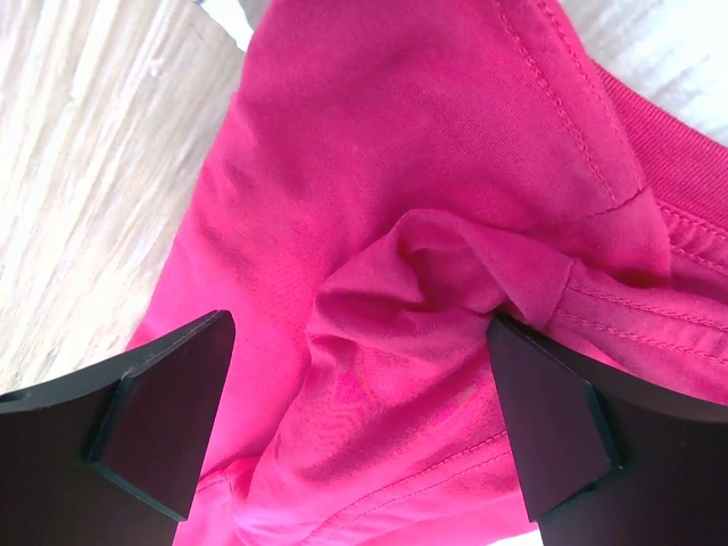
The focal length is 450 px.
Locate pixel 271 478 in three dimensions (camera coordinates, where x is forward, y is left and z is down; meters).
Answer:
(0.180, 0.038, 0.084)

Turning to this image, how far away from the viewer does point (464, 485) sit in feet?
0.521

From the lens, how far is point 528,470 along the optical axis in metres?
0.115

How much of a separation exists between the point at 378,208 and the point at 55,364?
0.232 metres

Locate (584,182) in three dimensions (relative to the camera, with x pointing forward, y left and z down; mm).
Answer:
(115, -57, -23)

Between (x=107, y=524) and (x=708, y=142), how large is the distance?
6.16 inches

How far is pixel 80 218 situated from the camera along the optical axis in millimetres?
193

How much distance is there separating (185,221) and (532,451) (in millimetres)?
138

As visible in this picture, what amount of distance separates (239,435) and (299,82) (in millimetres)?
155

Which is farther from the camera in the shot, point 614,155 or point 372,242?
point 372,242

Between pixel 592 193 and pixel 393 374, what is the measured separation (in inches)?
3.20

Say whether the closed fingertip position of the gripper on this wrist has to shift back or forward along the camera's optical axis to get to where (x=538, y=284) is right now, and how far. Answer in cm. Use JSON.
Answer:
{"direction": "back", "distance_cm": 2.7}

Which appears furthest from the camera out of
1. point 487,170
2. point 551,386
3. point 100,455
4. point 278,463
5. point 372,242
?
point 278,463

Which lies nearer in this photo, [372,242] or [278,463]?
[372,242]

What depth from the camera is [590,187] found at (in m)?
0.115

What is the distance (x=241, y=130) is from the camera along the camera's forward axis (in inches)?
5.44

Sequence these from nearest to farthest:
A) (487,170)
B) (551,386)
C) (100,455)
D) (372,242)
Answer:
(100,455) → (551,386) → (487,170) → (372,242)

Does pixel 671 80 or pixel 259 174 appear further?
pixel 259 174

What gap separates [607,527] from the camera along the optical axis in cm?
8.0

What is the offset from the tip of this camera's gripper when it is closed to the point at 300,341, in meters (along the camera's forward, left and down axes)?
(0.022, 0.022, 0.009)

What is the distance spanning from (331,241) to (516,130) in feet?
0.218

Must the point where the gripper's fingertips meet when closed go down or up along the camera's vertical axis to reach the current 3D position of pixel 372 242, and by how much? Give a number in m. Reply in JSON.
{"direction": "up", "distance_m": 0.028}

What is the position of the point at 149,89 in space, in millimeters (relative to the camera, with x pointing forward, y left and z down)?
(152, 74, -63)

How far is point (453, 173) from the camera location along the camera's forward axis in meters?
0.126

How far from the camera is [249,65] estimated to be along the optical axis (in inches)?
4.99

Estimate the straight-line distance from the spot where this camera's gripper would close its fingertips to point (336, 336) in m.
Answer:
0.010

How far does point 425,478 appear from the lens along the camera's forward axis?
0.160 meters
